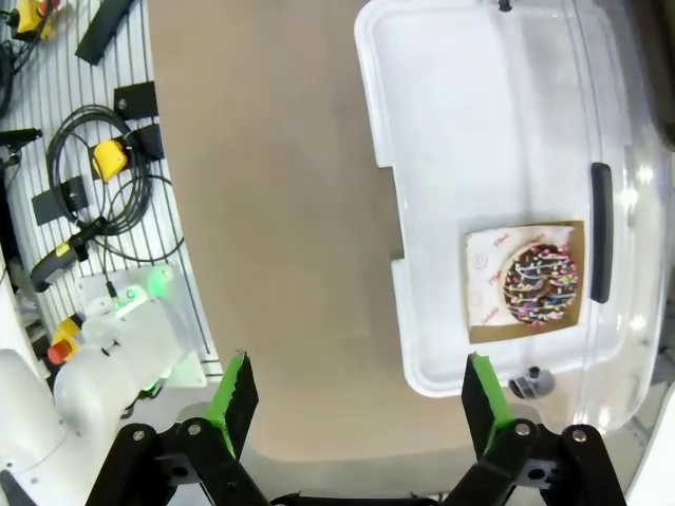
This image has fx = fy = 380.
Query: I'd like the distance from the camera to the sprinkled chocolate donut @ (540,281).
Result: 37.1 cm
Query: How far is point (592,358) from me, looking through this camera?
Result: 40.5 cm
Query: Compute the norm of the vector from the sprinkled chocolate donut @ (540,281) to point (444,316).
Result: 11.8 cm
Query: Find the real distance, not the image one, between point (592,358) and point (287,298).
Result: 39.9 cm
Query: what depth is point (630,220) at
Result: 36.4 cm
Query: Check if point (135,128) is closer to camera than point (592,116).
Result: No
